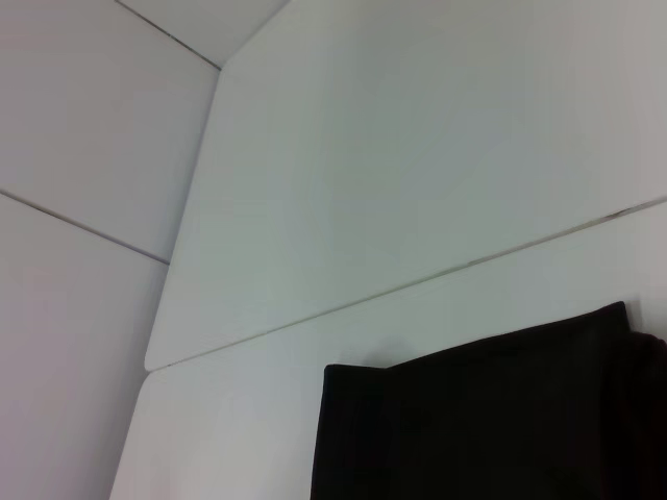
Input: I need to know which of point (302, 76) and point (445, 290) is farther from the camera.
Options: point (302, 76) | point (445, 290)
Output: point (302, 76)
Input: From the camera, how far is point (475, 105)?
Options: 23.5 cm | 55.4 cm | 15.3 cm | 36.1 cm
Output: 55.4 cm
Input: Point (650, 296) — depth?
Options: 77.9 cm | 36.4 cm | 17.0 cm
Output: 36.4 cm
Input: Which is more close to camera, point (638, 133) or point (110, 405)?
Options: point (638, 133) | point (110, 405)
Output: point (638, 133)
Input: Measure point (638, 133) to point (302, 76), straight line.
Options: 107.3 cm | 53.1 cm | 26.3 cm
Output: 53.1 cm
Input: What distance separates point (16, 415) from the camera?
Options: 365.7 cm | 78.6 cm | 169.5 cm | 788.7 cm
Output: 78.6 cm
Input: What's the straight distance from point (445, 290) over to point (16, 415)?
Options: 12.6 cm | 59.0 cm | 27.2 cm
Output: 59.0 cm
